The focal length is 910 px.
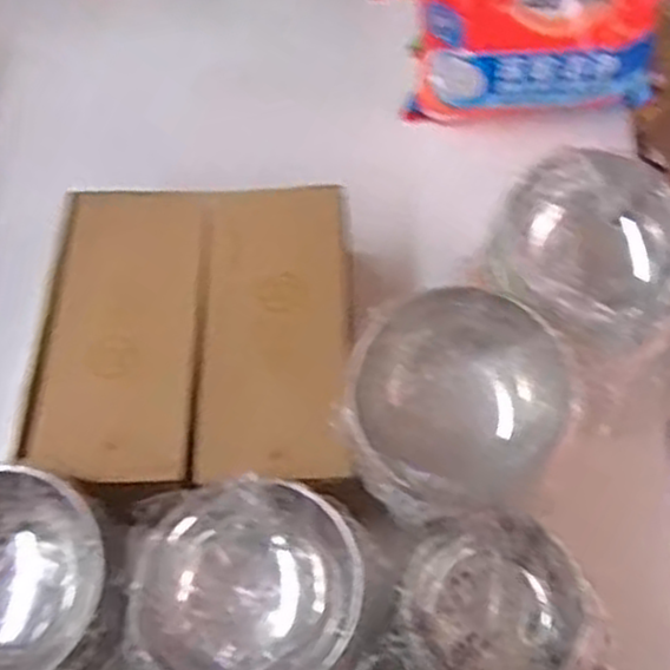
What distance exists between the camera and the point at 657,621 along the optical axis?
2.650 feet

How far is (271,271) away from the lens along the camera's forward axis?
0.791 metres

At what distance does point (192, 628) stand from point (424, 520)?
7.04 inches

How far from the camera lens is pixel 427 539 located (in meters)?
0.641

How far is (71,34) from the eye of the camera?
1.119 meters

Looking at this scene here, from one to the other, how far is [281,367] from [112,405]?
13.8cm

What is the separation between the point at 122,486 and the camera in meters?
0.702

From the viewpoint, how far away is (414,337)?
71.0 centimetres

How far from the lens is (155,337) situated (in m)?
0.775

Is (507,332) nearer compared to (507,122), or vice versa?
(507,332)

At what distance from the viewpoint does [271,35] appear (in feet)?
3.700

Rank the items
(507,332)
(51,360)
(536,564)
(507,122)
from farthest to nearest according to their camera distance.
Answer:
(507,122) > (51,360) > (507,332) > (536,564)

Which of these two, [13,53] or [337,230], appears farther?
[13,53]

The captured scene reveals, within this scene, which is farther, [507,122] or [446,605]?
[507,122]

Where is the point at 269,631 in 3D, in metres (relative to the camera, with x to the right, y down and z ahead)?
(-0.044, 0.206, 0.652)

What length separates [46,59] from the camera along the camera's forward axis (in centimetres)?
110.8

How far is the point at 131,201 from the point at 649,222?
1.492 feet

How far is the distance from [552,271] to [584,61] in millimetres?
303

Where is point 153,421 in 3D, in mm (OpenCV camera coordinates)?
(-144, 69, 748)

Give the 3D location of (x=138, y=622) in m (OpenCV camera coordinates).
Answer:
(-0.133, 0.196, 0.648)

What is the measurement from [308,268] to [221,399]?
13.5cm

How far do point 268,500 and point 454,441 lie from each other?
0.152 meters

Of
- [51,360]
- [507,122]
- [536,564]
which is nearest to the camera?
[536,564]
